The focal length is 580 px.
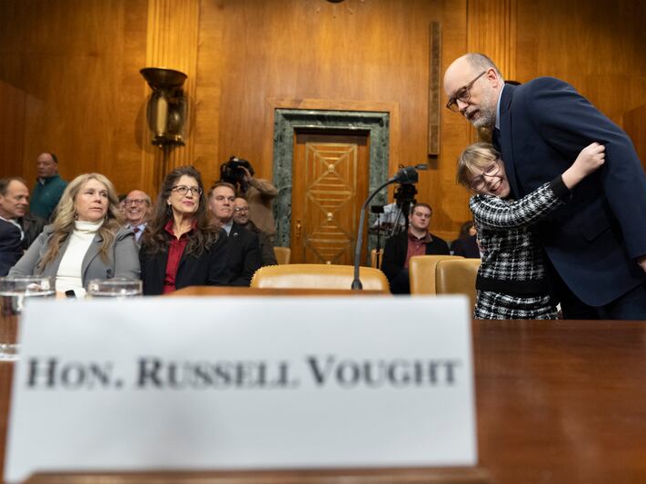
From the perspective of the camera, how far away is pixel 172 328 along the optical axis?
309 millimetres

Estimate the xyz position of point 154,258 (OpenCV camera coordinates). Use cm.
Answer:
(-87, 8, 303)

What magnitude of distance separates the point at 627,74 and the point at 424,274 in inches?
231

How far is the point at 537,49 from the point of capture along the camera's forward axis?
696 cm

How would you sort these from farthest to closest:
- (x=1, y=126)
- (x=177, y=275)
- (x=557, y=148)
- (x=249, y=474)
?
(x=1, y=126) > (x=177, y=275) > (x=557, y=148) > (x=249, y=474)

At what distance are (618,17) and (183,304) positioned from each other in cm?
812

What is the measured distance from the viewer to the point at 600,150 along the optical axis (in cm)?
155

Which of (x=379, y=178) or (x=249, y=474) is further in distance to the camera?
(x=379, y=178)

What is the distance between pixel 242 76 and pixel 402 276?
3811mm

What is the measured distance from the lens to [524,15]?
699cm

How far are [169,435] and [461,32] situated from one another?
287 inches

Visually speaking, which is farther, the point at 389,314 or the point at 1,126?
the point at 1,126

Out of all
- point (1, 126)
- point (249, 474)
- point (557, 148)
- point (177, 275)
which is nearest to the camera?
point (249, 474)

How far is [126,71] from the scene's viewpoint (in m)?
6.87

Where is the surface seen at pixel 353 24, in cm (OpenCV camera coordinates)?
(37, -258, 690)

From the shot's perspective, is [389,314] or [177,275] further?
[177,275]

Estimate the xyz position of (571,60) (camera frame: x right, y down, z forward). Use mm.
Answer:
(2996, -2187, 6962)

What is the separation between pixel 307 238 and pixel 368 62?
2212mm

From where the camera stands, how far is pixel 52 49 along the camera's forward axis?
687 centimetres

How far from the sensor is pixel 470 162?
202 centimetres

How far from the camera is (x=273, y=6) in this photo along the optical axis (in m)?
6.92

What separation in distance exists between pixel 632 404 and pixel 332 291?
338 millimetres

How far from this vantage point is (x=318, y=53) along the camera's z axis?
690 cm
